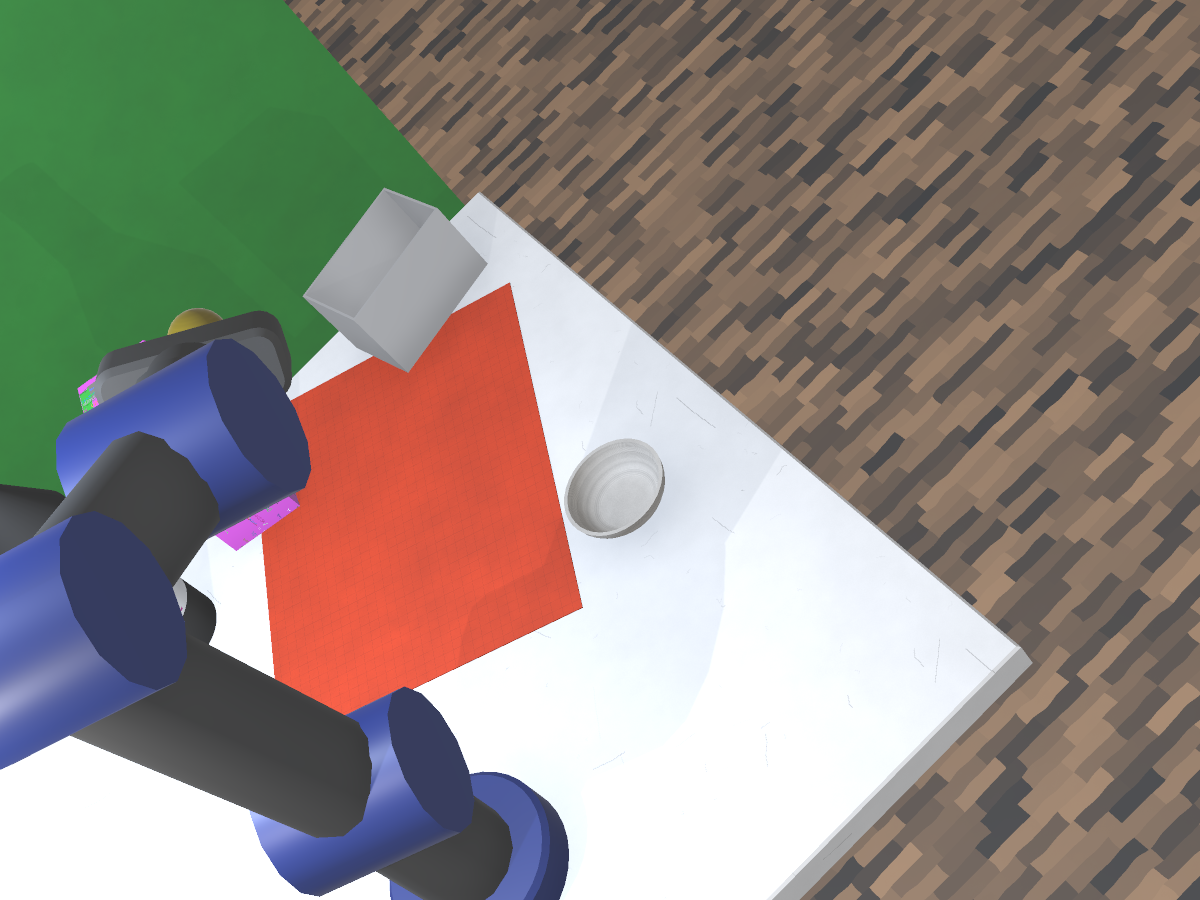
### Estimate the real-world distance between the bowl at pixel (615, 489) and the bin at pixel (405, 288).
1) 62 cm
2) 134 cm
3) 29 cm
3

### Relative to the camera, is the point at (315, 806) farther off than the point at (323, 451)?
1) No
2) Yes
1

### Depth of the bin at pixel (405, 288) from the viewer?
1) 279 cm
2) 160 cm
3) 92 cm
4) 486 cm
2

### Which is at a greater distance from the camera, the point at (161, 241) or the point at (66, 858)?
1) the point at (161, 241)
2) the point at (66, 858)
1

